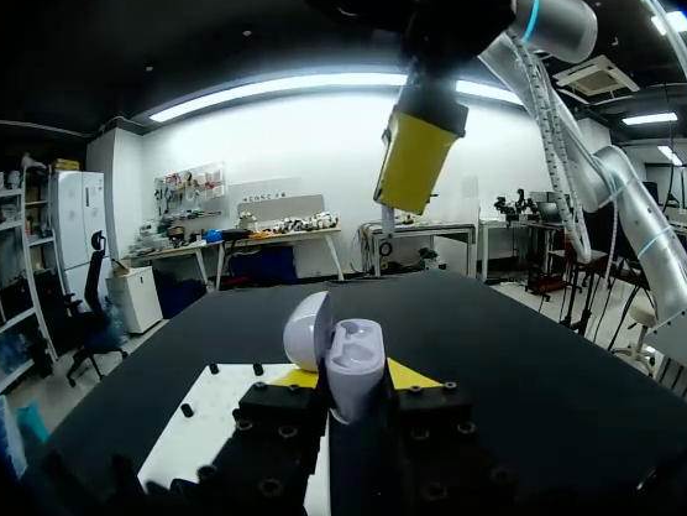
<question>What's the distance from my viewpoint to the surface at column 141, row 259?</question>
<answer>2406 mm.</answer>
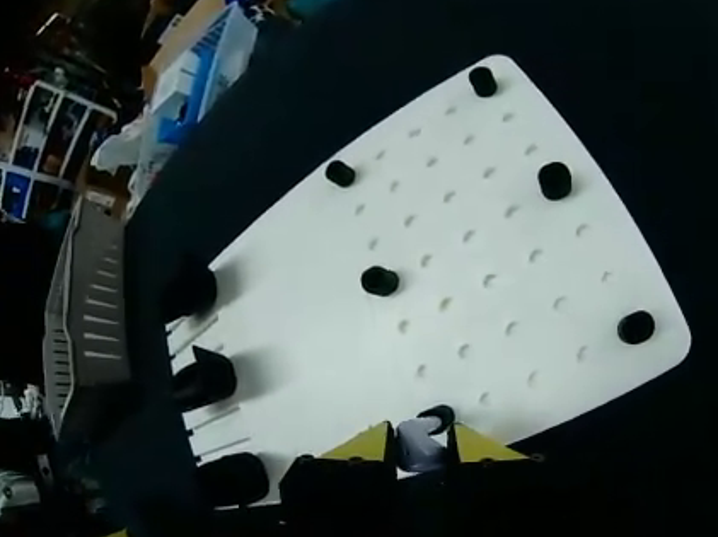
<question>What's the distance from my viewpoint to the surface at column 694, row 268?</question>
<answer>89 mm.</answer>
